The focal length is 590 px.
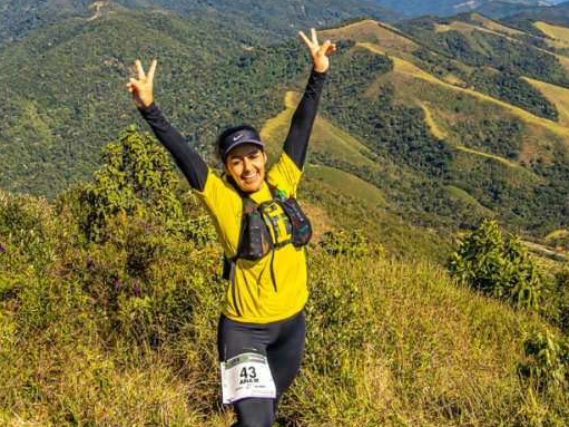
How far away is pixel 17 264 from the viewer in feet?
17.1

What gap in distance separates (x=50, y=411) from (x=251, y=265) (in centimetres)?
171

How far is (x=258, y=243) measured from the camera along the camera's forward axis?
288 cm

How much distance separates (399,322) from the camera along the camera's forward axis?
5128mm

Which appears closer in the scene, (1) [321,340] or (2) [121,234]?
(1) [321,340]

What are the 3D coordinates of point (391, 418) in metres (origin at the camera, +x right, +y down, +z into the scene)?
(0.68, 1.28, 3.74)

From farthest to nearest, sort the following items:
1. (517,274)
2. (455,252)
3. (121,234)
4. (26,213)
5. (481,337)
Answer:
1. (455,252)
2. (517,274)
3. (26,213)
4. (121,234)
5. (481,337)

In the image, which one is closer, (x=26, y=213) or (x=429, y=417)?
(x=429, y=417)

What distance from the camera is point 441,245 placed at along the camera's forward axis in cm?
6846

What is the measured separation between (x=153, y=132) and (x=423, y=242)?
6436cm

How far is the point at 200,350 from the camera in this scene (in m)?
4.69

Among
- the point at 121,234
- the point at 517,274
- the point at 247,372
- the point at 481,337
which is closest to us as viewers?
the point at 247,372

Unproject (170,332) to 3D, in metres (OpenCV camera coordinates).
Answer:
(-0.97, 1.03, 5.31)

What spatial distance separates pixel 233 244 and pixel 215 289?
2322 millimetres

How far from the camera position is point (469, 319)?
5936 mm

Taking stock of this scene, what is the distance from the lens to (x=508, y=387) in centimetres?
388

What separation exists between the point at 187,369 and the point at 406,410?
1739 millimetres

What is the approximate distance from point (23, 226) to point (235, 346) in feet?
21.2

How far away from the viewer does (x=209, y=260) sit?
625 centimetres

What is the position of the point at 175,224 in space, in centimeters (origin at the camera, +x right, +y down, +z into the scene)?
(-161, 16, 911)

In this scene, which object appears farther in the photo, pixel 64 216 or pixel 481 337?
pixel 64 216

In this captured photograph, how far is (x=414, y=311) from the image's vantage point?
18.1 ft

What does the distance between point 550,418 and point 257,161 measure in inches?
87.0
